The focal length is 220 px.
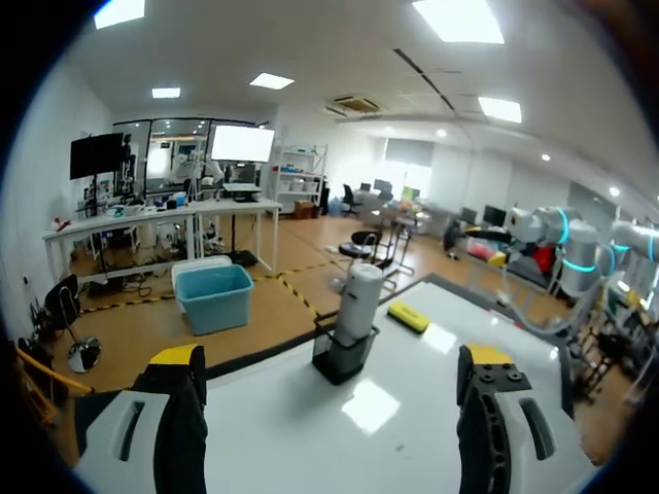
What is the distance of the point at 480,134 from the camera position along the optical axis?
2973 millimetres

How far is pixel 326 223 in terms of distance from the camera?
4.58 metres

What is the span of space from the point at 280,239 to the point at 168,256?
66.39 inches

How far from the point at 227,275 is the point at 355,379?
1.49 metres

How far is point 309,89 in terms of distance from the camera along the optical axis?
299.7cm

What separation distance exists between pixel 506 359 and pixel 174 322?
178.9cm

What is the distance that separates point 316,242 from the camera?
3.40 metres

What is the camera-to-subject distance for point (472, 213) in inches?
158.29

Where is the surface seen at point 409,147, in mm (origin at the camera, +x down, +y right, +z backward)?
(-2694, 1877, -4804)

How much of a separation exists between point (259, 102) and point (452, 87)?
3871 mm

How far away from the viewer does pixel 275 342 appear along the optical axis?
1363mm

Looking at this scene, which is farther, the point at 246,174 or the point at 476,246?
the point at 246,174

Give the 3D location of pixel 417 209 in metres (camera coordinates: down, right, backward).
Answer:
(-0.544, 0.996, -2.459)

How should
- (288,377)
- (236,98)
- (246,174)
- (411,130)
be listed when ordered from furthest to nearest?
(411,130) → (236,98) → (246,174) → (288,377)

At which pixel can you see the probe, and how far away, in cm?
(358, 300), 27.3 cm

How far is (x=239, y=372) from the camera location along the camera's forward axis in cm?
30.0

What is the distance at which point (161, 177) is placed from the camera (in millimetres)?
3773

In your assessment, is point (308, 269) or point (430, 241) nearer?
point (308, 269)
